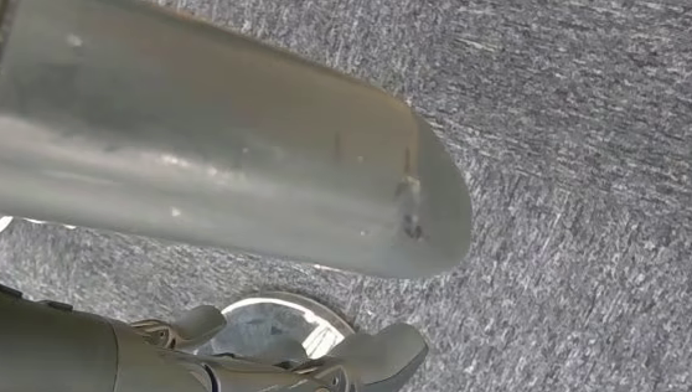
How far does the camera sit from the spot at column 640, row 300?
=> Depth: 630 mm.
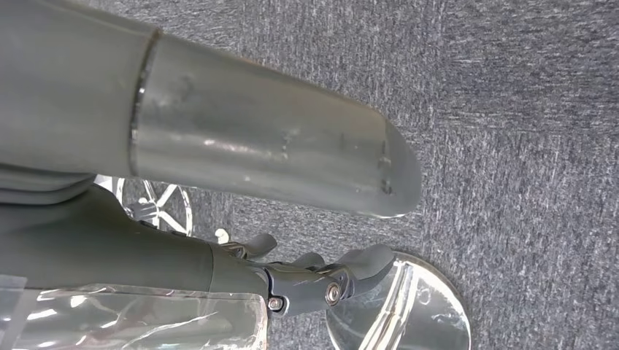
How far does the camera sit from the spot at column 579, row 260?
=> Depth: 537 mm.
